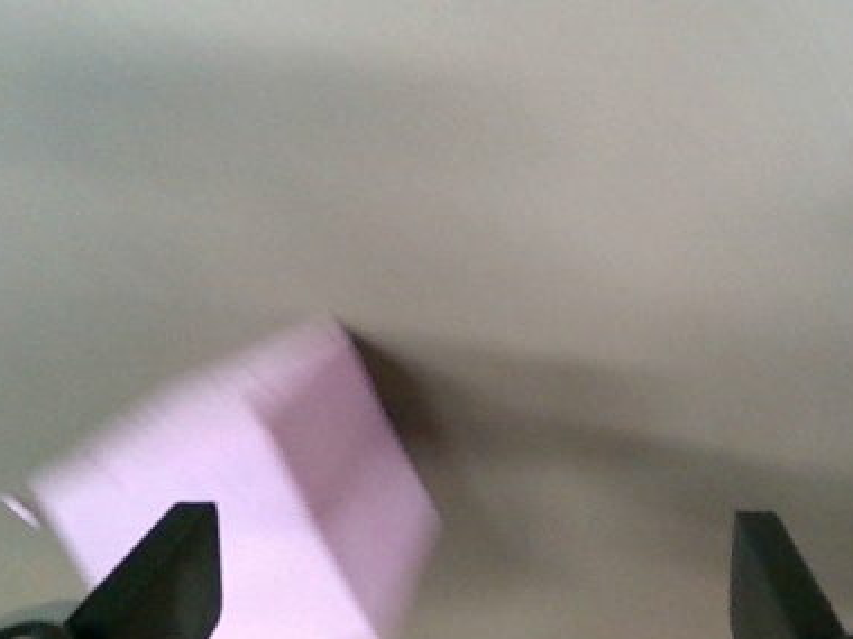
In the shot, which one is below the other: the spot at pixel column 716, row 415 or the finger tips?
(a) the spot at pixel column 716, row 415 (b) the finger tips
b
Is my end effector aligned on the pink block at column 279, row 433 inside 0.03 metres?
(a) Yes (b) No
b
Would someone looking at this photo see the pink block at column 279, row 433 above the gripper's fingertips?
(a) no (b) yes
b
